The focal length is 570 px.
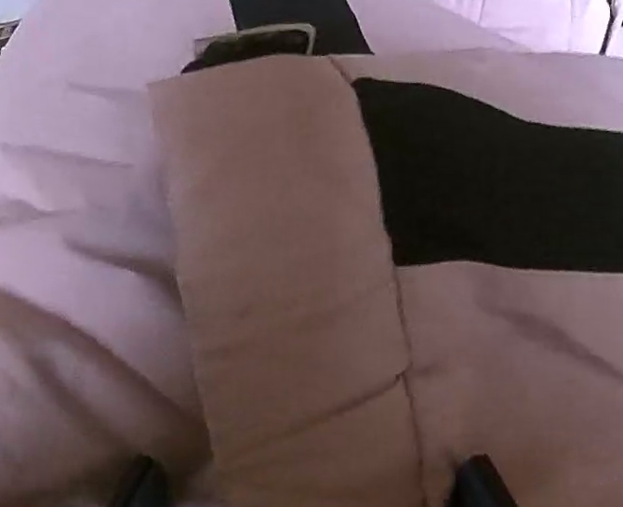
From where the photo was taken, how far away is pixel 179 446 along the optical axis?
0.352 feet

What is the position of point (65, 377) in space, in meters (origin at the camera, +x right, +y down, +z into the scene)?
(-0.051, 0.024, 0.108)

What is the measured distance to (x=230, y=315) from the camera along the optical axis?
0.10 metres

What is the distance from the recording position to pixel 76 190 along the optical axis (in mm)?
132

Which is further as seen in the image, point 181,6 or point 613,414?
point 181,6

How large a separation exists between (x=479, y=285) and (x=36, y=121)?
12.3cm

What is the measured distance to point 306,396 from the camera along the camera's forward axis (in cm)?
10.5

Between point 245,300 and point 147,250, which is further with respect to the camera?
point 147,250

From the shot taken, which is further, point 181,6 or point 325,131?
point 181,6

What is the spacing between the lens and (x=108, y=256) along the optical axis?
12.4 cm

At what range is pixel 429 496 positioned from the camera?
106mm

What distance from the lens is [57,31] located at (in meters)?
0.17

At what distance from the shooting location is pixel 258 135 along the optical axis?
0.376 ft

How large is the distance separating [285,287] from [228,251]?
0.01 metres

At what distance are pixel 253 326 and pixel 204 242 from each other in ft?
0.06

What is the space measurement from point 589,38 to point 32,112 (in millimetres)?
310

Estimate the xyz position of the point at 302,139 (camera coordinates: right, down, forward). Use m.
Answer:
(-0.002, -0.023, 0.115)
